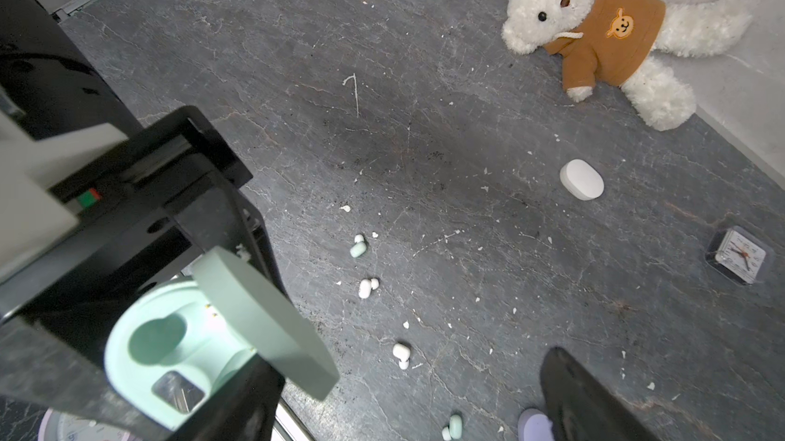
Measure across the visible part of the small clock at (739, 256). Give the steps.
Real size ≈ 7.0 cm
Edges: (727, 275), (753, 235)
Size in pixels = √((753 − 727)² + (275 − 235)²) = 48 px
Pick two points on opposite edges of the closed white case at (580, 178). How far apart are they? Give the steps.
Real size ≈ 6.2 cm
Edges: (566, 163), (597, 197)
Size in pixels = √((597 − 566)² + (197 − 163)²) = 46 px
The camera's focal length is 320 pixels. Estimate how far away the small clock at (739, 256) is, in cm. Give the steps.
Distance from the camera = focal length × real size ÷ size in pixels = 320 × 7.0 ÷ 48 = 46.7 cm
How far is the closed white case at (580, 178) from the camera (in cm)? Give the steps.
Distance from the camera = focal length × real size ÷ size in pixels = 320 × 6.2 ÷ 46 = 43.1 cm
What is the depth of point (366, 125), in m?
0.465
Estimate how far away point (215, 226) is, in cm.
11.7
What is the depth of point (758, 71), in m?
0.464
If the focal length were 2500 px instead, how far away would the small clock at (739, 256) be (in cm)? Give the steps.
Distance from the camera = focal length × real size ÷ size in pixels = 2500 × 7.0 ÷ 48 = 364.6 cm
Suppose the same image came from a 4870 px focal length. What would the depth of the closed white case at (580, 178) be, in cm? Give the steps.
Distance from the camera = focal length × real size ÷ size in pixels = 4870 × 6.2 ÷ 46 = 656.4 cm
